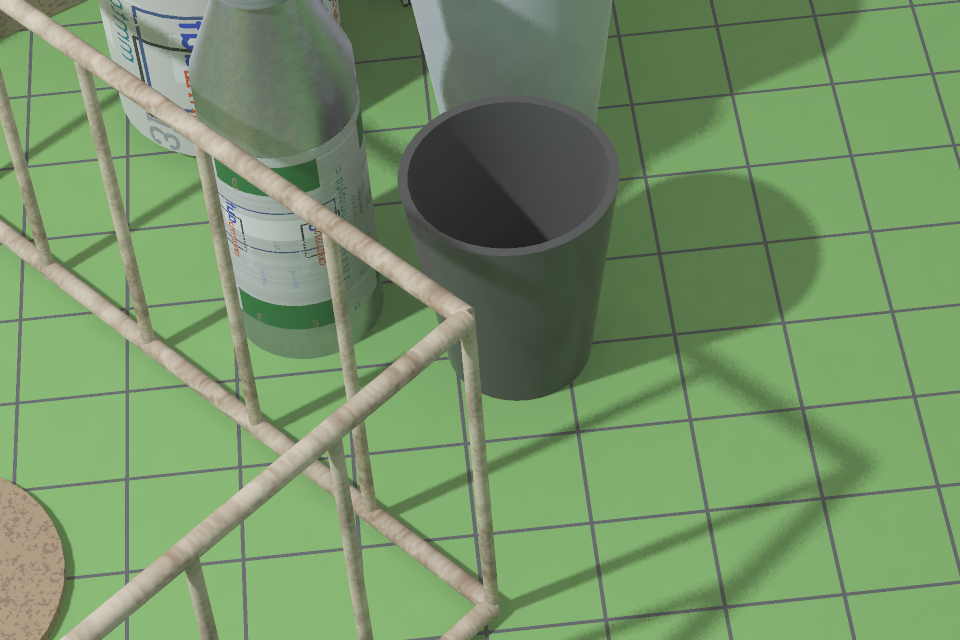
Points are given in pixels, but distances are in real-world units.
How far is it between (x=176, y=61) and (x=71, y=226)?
0.071m

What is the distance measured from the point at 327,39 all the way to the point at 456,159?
6.9 cm

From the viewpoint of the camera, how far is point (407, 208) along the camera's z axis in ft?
2.460

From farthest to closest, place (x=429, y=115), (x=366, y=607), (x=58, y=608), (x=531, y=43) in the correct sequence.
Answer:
1. (x=429, y=115)
2. (x=531, y=43)
3. (x=58, y=608)
4. (x=366, y=607)

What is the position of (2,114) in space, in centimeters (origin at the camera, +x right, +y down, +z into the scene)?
(-15.0, -6.5, 78.8)

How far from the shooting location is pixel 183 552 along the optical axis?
1.971 feet

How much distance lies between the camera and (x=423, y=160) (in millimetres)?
772

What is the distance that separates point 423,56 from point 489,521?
0.250 meters

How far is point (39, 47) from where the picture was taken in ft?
3.029

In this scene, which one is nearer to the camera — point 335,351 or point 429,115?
point 335,351

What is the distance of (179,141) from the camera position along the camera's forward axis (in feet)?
2.856

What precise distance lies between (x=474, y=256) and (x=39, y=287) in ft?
0.598

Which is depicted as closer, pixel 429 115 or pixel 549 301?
pixel 549 301

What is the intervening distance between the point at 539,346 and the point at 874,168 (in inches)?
6.12

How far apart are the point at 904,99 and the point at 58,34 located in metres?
0.314

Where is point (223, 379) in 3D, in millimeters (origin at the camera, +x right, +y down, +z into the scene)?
(-83, 19, 815)

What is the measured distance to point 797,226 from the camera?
0.845 m

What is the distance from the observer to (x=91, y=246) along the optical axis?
857mm

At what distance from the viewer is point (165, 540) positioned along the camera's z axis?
30.49 inches

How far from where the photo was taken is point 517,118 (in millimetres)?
781

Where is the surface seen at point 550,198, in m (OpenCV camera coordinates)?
(0.022, -0.039, 0.799)

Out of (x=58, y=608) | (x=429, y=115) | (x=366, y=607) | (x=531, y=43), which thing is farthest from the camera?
(x=429, y=115)
